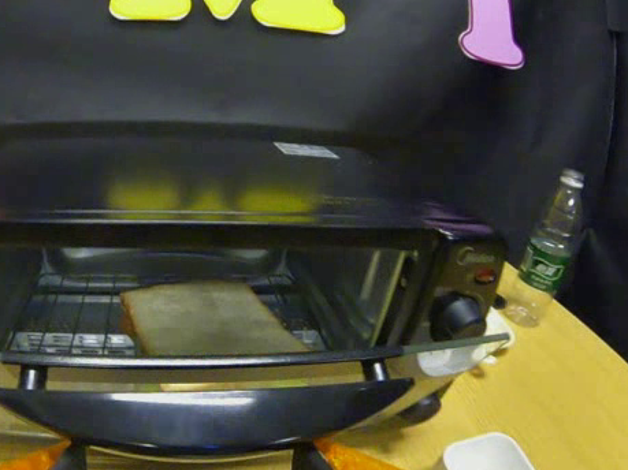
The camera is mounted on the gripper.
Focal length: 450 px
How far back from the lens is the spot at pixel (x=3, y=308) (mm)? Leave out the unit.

225

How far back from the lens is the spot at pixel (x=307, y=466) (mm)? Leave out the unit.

123

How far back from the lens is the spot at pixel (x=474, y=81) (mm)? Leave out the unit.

655

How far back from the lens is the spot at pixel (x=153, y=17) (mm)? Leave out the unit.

461

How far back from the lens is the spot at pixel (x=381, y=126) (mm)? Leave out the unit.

625

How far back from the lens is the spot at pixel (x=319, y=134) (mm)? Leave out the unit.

591

